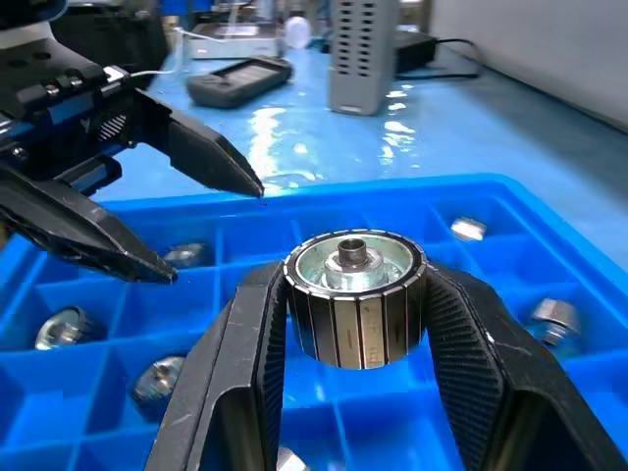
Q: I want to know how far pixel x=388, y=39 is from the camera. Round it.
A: 21 inches
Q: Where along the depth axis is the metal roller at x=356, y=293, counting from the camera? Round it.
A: 3 inches
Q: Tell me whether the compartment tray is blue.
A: Yes, the compartment tray is blue.
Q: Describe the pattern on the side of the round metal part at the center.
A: Its side is divided into vertical metallic strips separated by thin dark lines.
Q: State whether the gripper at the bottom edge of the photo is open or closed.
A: The gripper is closed around a round metal part, with its fingers held apart by the part.
